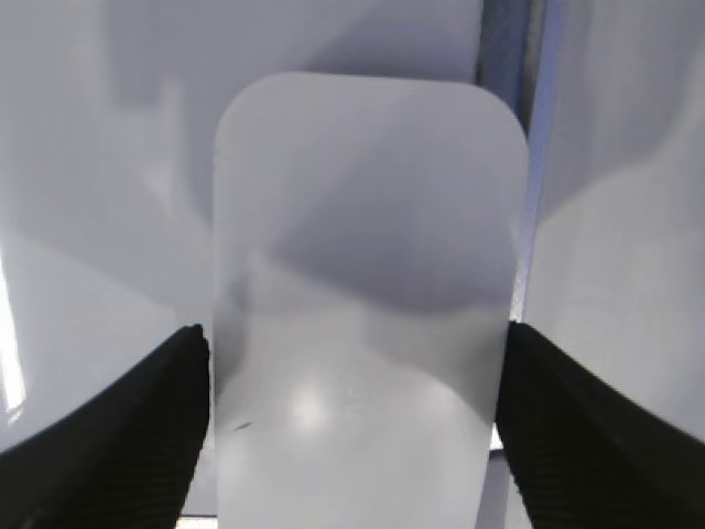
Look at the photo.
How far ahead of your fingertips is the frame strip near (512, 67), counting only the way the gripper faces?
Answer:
3.1 centimeters
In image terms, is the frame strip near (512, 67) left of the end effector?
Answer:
no
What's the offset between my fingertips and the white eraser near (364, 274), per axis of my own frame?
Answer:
right: 0.3 centimeters / up: 2.4 centimeters / back: 0.6 centimeters
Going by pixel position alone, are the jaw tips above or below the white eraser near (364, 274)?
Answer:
below
